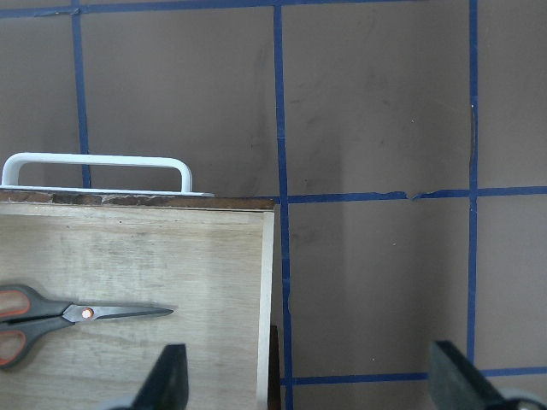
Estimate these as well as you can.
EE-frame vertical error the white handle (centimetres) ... 7.9 up
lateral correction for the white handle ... left
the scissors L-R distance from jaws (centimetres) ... 24.0 left
